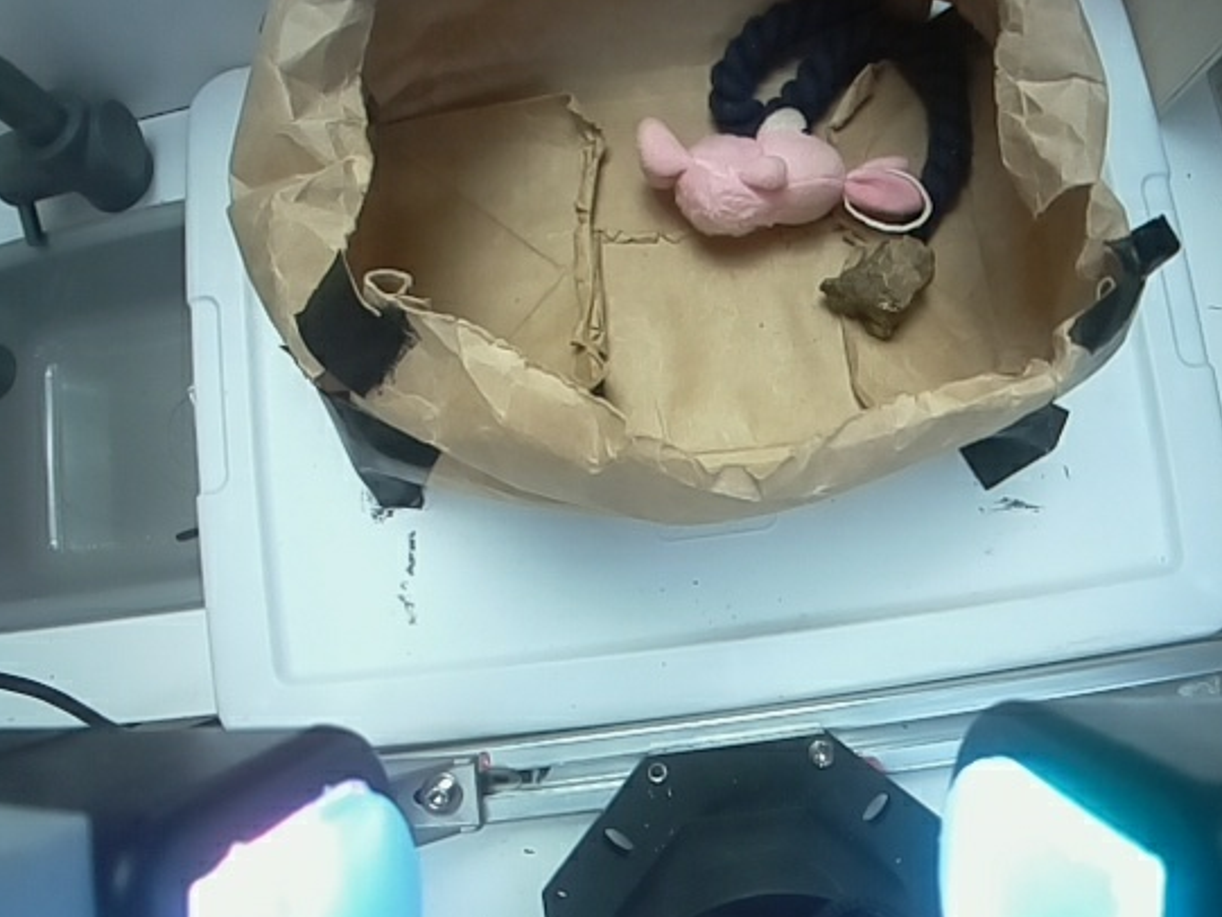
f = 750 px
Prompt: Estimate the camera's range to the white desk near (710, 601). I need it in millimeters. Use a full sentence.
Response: The z-distance from the camera to the white desk near (710, 601) is 284 mm.

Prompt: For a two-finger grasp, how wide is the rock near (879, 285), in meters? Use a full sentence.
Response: The rock near (879, 285) has a width of 0.026 m.

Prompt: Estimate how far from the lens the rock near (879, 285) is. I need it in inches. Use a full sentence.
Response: The rock near (879, 285) appears at a camera distance of 10.5 in.

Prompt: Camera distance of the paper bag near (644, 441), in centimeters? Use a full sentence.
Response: The paper bag near (644, 441) is at a depth of 15.7 cm.

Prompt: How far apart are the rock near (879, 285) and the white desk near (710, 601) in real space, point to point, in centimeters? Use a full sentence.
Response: The straight-line distance between the rock near (879, 285) and the white desk near (710, 601) is 13.2 cm.

